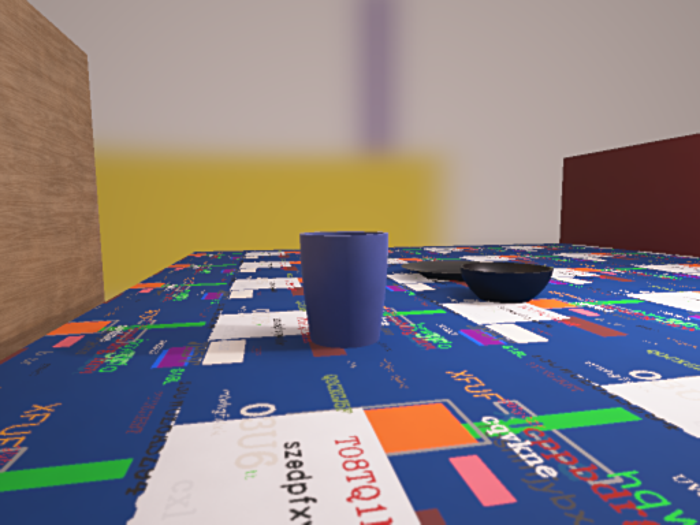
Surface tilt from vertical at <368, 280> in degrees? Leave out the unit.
4

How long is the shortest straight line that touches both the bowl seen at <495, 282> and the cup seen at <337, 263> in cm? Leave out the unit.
16.8

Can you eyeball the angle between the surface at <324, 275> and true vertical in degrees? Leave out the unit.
4

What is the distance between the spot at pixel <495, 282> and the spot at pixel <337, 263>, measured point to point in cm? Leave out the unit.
24.0

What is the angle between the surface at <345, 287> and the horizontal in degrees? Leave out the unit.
85

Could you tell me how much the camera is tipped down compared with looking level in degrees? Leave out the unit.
7

